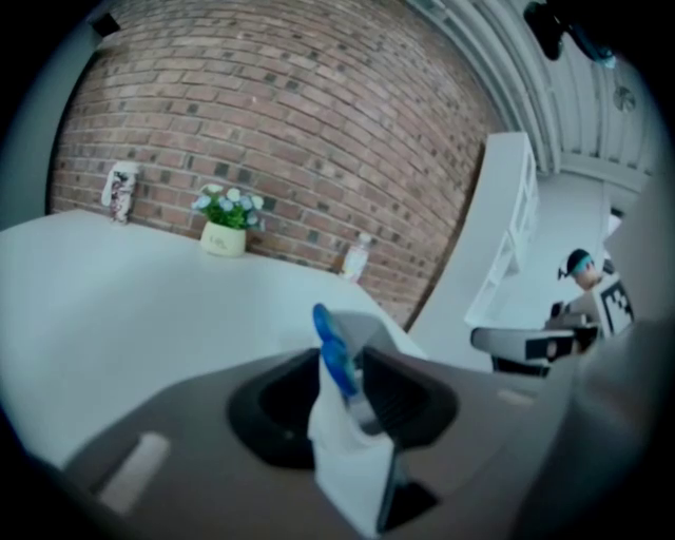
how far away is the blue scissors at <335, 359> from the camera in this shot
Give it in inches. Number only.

3.5

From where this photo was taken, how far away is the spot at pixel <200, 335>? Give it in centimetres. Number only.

15.3

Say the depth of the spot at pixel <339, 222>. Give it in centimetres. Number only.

56.2

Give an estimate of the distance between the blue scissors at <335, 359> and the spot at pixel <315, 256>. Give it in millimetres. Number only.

510

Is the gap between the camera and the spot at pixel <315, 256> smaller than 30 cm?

No.

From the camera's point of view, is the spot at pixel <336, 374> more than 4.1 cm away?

Yes.

